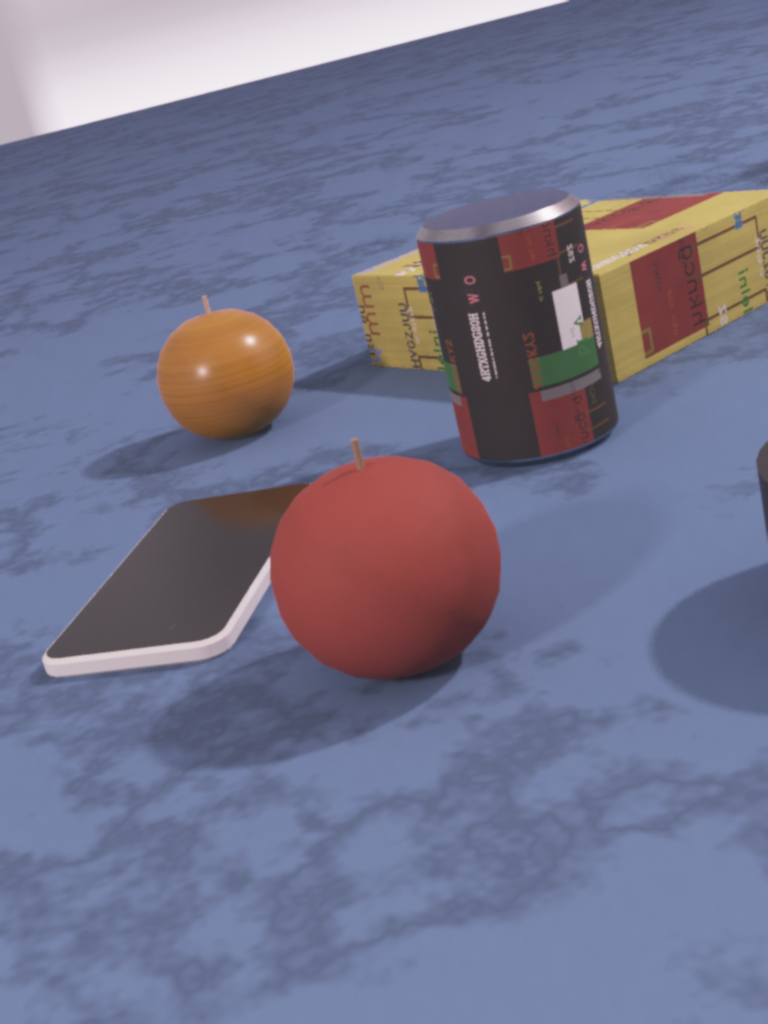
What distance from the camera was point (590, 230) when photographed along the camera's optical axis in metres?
0.796

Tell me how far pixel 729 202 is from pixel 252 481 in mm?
313

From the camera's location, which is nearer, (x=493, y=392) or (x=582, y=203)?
(x=493, y=392)

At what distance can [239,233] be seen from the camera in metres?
1.512

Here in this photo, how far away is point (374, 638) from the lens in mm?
433

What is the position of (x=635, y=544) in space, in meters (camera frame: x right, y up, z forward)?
(0.094, -0.012, 0.523)

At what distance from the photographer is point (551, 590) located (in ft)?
1.649

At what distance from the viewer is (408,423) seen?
73.0cm

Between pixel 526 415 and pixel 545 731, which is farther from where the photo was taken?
pixel 526 415

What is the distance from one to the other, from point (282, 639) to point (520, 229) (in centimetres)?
20.3

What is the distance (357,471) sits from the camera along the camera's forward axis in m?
0.451

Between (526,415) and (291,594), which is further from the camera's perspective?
(526,415)

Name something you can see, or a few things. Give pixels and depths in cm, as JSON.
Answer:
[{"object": "phone", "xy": [178, 588], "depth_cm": 56.5}]

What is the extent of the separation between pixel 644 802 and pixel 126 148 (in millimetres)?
3007

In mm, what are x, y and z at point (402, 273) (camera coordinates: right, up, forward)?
(11, 137, 805)

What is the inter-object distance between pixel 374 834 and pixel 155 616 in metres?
0.187

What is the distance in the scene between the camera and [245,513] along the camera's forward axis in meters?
0.631

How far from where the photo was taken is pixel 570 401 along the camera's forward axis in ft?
2.016
